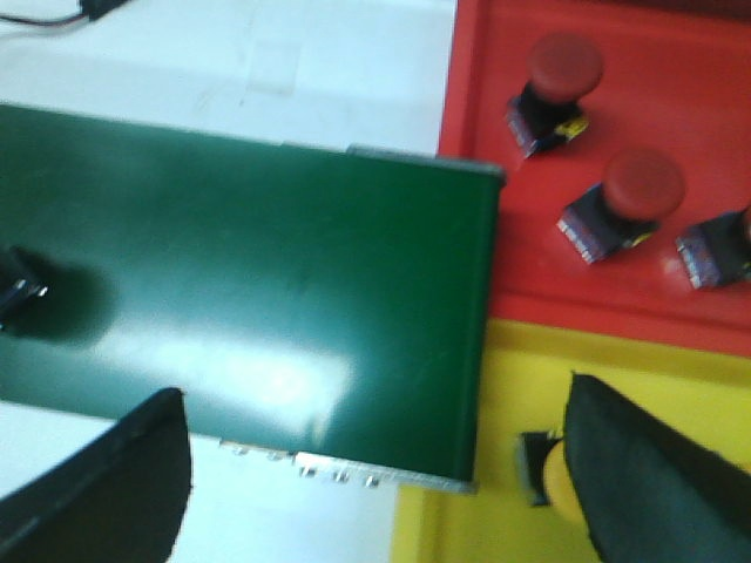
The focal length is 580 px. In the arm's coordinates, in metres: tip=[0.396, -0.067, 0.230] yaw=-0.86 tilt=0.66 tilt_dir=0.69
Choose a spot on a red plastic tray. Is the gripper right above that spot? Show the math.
Red plastic tray: pixel (674, 93)
Where the gripper would land: (379, 438)
Gap right in the image ≈ 0.193 m
Gap up in the image ≈ 0.210 m
Image right, in the arm's axes = (cos(yaw), sin(yaw)) = (cos(-0.86), sin(-0.86)) = (0.652, -0.758)
Image up, in the arm's axes = (-sin(yaw), cos(yaw)) = (0.758, 0.652)
Move = gap right × image right + gap up × image up = 0.193 × (0.652, -0.758) + 0.210 × (0.758, 0.652) = (0.285, -0.009) m
Target = tip + move = (0.396, -0.067) + (0.285, -0.009) = (0.681, -0.076) m
Distance to move = √(0.285² + (-0.009)²) = 0.285 m
Lined up (within 0.02 m)? 0.285 ≥ 0.02, so no
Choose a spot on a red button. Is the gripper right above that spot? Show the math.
Red button: pixel (565, 61)
Where the gripper would land: (379, 438)
Gap right in the image ≈ 0.097 m
Gap up in the image ≈ 0.182 m
Image right, in the arm's axes = (cos(yaw), sin(yaw)) = (cos(-0.86), sin(-0.86)) = (0.652, -0.758)
Image up, in the arm's axes = (-sin(yaw), cos(yaw)) = (0.758, 0.652)
Move = gap right × image right + gap up × image up = 0.097 × (0.652, -0.758) + 0.182 × (0.758, 0.652) = (0.201, 0.045) m
Target = tip + move = (0.396, -0.067) + (0.201, 0.045) = (0.597, -0.022) m
Distance to move = √(0.201² + 0.045²) = 0.206 m
Lined up (within 0.02 m)? 0.206 ≥ 0.02, so no
